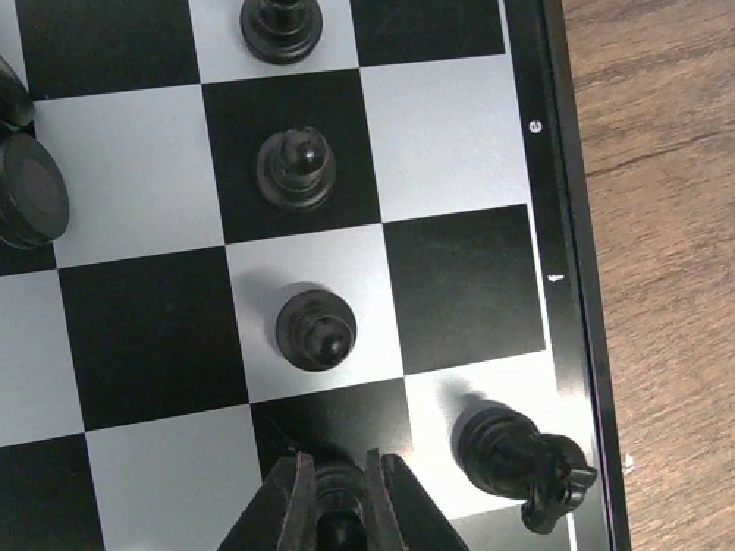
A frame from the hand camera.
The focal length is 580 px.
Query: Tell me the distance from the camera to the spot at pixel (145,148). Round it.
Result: 11 cm
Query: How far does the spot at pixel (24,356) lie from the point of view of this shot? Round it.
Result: 10 cm
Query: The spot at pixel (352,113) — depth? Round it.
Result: 12 cm
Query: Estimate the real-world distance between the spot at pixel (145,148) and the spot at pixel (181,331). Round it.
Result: 4 cm
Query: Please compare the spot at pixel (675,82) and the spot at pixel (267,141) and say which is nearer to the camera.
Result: The spot at pixel (267,141)
